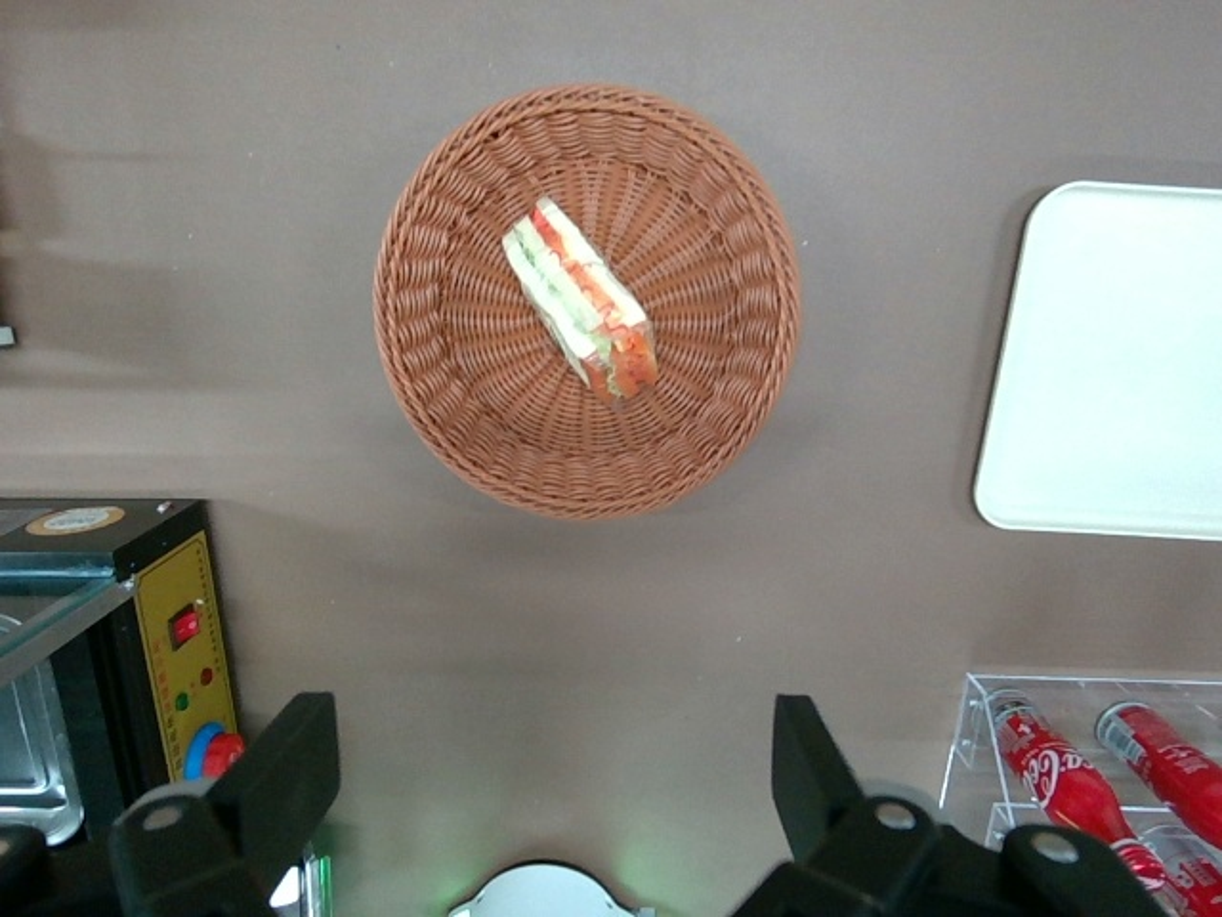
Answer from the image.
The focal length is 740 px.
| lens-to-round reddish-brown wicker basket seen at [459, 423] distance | 0.554 meters. |
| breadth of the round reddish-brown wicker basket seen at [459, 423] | 0.292 meters. |
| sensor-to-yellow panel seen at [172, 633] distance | 0.554 meters. |
